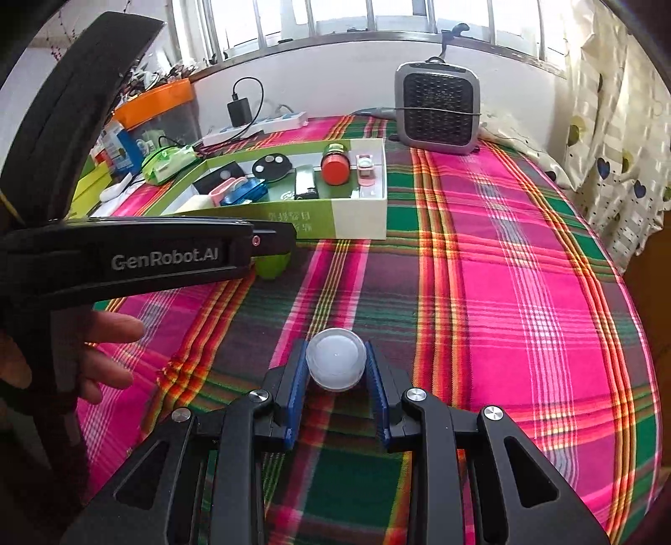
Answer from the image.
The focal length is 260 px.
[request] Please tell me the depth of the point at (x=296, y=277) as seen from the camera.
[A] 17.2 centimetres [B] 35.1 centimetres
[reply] A
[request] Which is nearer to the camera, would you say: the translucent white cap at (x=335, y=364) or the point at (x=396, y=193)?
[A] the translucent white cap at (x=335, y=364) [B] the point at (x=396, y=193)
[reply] A
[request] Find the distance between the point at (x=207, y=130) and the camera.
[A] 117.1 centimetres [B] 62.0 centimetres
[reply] B
